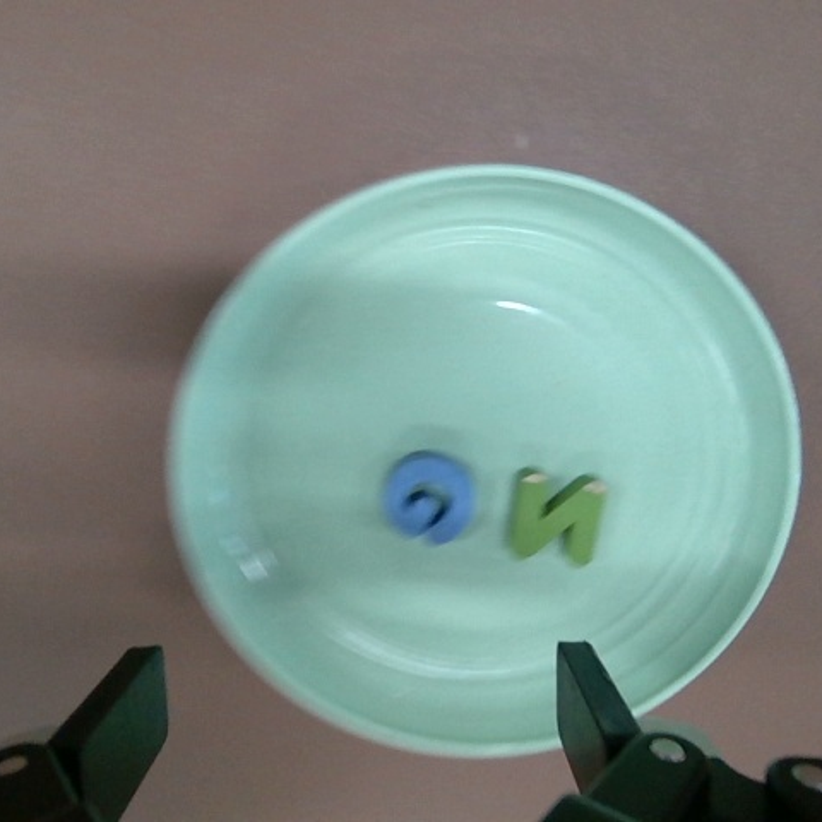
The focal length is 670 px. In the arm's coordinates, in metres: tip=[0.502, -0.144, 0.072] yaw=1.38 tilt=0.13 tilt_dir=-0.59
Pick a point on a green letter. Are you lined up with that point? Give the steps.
Green letter: at (540, 518)
Going straight down, the gripper lands at: (381, 537)
Error right in the image ≈ 0.054 m
Error up in the image ≈ 0.008 m
Image right, in the arm's axes = (cos(yaw), sin(yaw)) = (cos(1.38), sin(1.38)) = (0.190, 0.982)
Image up, in the arm's axes = (-sin(yaw), cos(yaw)) = (-0.982, 0.190)
Move = error right * image right + error up * image up = 0.054 * (0.190, 0.982) + 0.008 * (-0.982, 0.190) = (0.002, 0.055) m
New position = tip + move = (0.502, -0.144) + (0.002, 0.055) = (0.504, -0.089) m
Distance to move = sqrt(0.002^2 + 0.055^2) = 0.055 m
Lined up (within 0.02 m)? 0.055 >= 0.02, so no
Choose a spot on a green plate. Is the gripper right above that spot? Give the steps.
Green plate: at (500, 317)
Going straight down, the gripper lands at: (381, 537)
Error right in the image ≈ 0.039 m
Error up in the image ≈ 0.076 m
Image right, in the arm's axes = (cos(yaw), sin(yaw)) = (cos(1.38), sin(1.38)) = (0.190, 0.982)
Image up, in the arm's axes = (-sin(yaw), cos(yaw)) = (-0.982, 0.190)
Move = error right * image right + error up * image up = 0.039 * (0.190, 0.982) + 0.076 * (-0.982, 0.190) = (-0.067, 0.053) m
New position = tip + move = (0.502, -0.144) + (-0.067, 0.053) = (0.435, -0.091) m
Distance to move = sqrt((-0.067)^2 + 0.053^2) = 0.085 m
Lined up (within 0.02 m)? 0.085 >= 0.02, so no
